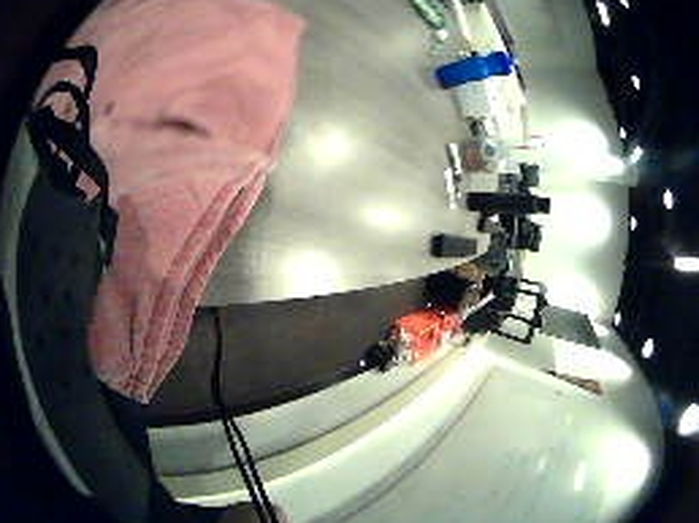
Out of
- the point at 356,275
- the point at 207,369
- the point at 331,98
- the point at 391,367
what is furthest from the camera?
the point at 391,367

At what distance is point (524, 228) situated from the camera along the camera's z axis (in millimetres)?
1667

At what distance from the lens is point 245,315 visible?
3.756 feet

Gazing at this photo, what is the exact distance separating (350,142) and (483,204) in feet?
1.714

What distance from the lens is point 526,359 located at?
4.851 ft

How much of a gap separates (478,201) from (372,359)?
5.054 feet

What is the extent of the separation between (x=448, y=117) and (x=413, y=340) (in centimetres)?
161.3

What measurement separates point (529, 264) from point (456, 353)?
208.6 centimetres

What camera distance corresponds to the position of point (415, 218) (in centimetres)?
47.3

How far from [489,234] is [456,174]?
1.412 ft

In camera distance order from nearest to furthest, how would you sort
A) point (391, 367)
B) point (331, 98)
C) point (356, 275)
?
point (331, 98) < point (356, 275) < point (391, 367)

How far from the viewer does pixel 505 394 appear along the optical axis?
3.885 ft

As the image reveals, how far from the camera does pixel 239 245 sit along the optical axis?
266 millimetres

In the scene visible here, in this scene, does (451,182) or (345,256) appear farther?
(451,182)

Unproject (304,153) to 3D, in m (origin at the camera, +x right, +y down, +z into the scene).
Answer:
(-0.068, -0.159, 0.282)

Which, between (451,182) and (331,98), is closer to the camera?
(331,98)

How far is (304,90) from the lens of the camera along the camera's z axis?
0.248m

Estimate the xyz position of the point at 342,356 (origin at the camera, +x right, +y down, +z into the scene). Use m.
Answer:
(-0.060, 0.770, 1.622)

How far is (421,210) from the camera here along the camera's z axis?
1.568 ft

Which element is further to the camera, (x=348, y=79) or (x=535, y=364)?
(x=535, y=364)

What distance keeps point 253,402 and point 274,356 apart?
407 mm

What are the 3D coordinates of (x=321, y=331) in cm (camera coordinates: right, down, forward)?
(-20.6, 50.8, 146.8)

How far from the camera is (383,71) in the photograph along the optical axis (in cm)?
31.8
